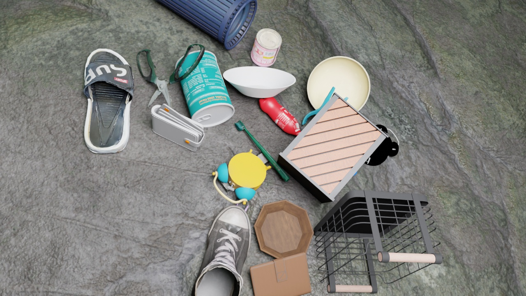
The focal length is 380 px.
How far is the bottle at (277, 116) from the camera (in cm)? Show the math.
Edges: (260, 98), (297, 135)
Real size ≈ 12.6 cm
Size in the image = √((297 - 260)² + (135 - 98)²) = 52 px
Distance = focal length × real size / size in the image = 380 × 12.6 / 52 = 92.1 cm
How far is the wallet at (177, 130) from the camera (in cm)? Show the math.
Edges: (151, 112), (202, 142)
Real size ≈ 12.7 cm
Size in the image = √((202 - 151)² + (142 - 112)²) = 59 px
Distance = focal length × real size / size in the image = 380 × 12.7 / 59 = 81.8 cm
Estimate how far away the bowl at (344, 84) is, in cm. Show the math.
Edges: (306, 83), (370, 83)
Real size ≈ 16.0 cm
Size in the image = 370 - 306 = 64 px
Distance = focal length × real size / size in the image = 380 × 16.0 / 64 = 95.0 cm
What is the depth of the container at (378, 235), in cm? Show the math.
Edges: (315, 243), (439, 243)
Real size ≈ 24.0 cm
Size in the image = 439 - 315 = 124 px
Distance = focal length × real size / size in the image = 380 × 24.0 / 124 = 73.5 cm
